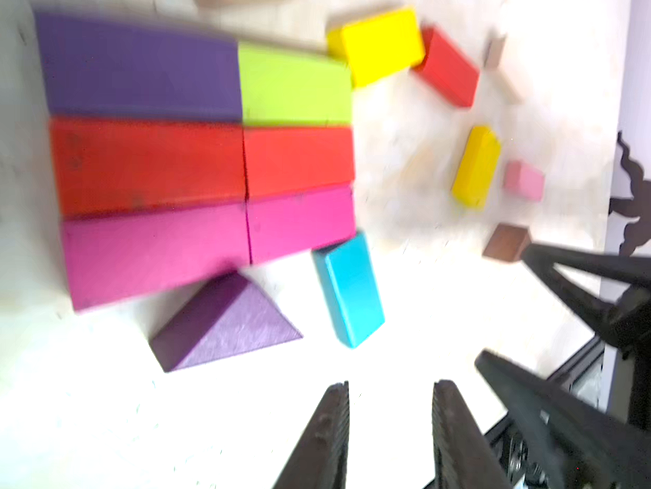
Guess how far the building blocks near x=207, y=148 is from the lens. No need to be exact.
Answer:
6 inches
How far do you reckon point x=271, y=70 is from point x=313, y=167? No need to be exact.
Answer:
2 inches
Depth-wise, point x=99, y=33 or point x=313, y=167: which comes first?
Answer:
point x=99, y=33
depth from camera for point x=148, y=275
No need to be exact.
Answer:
6 inches
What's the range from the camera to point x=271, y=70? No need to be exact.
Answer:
6 inches
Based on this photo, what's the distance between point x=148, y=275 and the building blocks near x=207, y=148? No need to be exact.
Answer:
2 inches
